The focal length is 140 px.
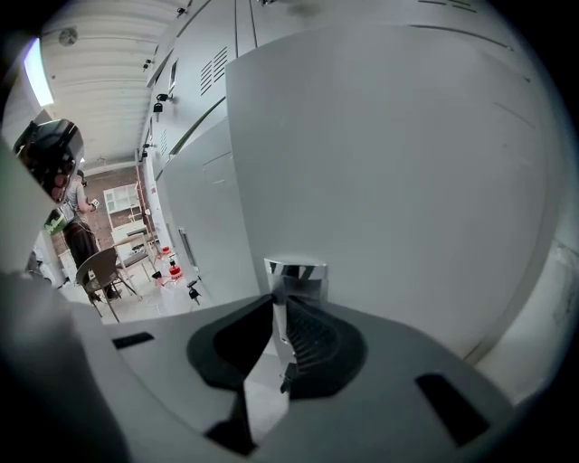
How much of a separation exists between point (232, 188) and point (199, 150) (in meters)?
0.094

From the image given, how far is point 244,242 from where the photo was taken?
0.179 metres

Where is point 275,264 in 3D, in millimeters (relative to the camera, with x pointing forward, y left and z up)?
(107, 7, -27)

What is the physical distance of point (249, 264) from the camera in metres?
0.189

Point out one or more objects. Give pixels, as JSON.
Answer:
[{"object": "door panel", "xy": [388, 163]}]

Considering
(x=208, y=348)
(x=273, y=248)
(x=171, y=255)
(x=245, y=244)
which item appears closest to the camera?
(x=208, y=348)

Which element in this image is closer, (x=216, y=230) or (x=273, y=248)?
(x=273, y=248)

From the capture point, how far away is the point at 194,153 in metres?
0.177

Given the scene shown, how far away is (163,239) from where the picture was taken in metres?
1.265

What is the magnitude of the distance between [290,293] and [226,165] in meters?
0.160

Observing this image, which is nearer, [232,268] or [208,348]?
[208,348]

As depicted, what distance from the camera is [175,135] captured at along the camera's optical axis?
211mm

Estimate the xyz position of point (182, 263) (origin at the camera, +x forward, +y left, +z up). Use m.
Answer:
(0.463, 0.406, -0.128)

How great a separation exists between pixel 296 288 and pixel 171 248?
4.820 ft

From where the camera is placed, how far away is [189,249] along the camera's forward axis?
27.4cm

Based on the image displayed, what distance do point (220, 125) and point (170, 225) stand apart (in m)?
0.433

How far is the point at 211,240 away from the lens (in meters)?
0.218

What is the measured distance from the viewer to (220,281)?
252 mm
